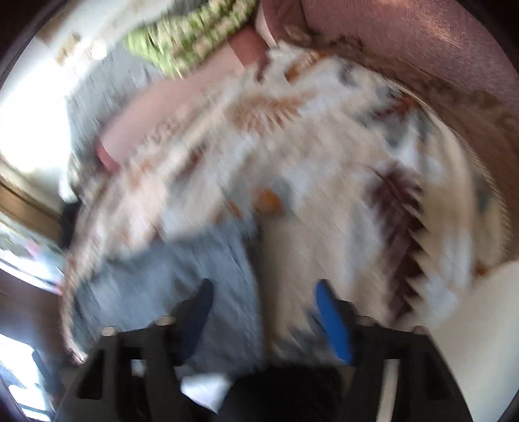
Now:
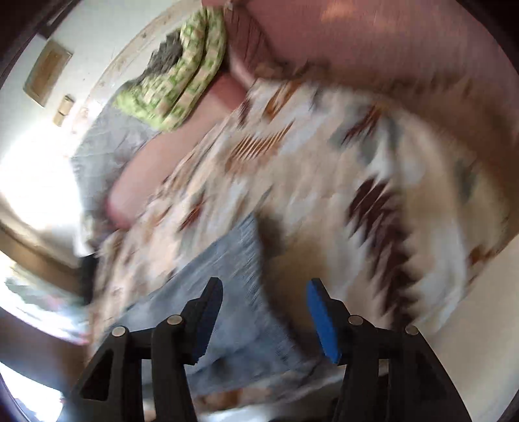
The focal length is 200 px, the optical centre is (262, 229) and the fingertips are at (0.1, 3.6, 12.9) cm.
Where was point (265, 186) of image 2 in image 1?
[277, 146]
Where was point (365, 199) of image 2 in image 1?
[385, 183]
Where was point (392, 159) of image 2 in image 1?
[419, 152]
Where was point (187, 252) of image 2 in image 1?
[181, 204]
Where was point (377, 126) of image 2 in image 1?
[407, 114]
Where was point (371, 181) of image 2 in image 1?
[395, 167]
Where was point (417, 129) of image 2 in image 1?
[447, 133]
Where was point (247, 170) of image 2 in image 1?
[259, 126]
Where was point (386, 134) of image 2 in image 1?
[416, 125]
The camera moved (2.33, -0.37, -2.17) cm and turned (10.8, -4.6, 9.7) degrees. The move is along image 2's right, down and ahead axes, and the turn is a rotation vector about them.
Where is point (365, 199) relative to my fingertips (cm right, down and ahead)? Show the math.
Same point in image 1: (385, 183)
Lens distortion: too large to triangulate
Depth ≈ 18.4 cm
Right of the camera ≈ 10.5 cm
Down from the camera ≈ -3.0 cm
Offset = (right, down, depth) − fingertips = (10.5, -3.0, 18.4) − (0.1, 3.6, 12.9) = (10.4, -6.6, 5.5) cm
If I closed now, would that point be between the fingertips? no
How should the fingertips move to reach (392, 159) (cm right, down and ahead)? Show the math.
Same point in image 1: (419, 152)
Lens distortion: too large to triangulate
Depth ≈ 17.6 cm
Right of the camera ≈ 14.2 cm
Down from the camera ≈ -7.6 cm
Offset = (right, down, depth) − fingertips = (14.2, -7.6, 17.6) − (0.1, 3.6, 12.9) = (14.1, -11.2, 4.7) cm
If I closed now, would that point be between the fingertips? no
